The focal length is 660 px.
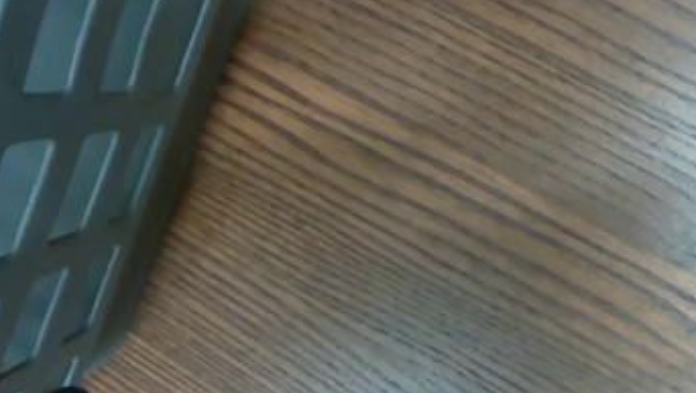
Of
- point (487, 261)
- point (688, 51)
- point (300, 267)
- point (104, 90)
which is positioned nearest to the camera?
point (104, 90)

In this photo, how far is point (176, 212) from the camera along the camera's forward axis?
243mm

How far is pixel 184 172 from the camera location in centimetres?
23.8

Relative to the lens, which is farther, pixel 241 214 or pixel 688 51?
pixel 241 214

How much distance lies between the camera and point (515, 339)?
0.208 meters

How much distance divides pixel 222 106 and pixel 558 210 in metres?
0.117

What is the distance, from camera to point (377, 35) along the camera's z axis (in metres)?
0.213

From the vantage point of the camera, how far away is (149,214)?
0.699ft

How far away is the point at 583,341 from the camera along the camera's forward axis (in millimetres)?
200

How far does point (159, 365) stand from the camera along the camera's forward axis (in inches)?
9.93

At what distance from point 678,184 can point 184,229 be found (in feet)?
0.544

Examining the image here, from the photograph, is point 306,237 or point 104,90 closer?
point 104,90

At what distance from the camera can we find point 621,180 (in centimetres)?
19.2

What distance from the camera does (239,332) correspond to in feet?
0.788

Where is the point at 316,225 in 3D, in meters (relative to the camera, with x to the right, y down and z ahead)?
(-0.010, 0.010, 0.226)

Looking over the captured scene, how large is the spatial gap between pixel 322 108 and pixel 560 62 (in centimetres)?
7.8

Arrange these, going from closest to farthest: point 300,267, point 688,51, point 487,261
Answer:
point 688,51
point 487,261
point 300,267

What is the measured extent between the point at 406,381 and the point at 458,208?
61 mm

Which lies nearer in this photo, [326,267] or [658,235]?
[658,235]

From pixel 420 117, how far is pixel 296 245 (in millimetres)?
61

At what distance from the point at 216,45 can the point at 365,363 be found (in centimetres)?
11.3

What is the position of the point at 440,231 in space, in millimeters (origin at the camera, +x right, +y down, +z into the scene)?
(30, 11, 212)

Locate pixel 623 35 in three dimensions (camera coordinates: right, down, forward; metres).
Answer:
(0.082, -0.048, 0.187)
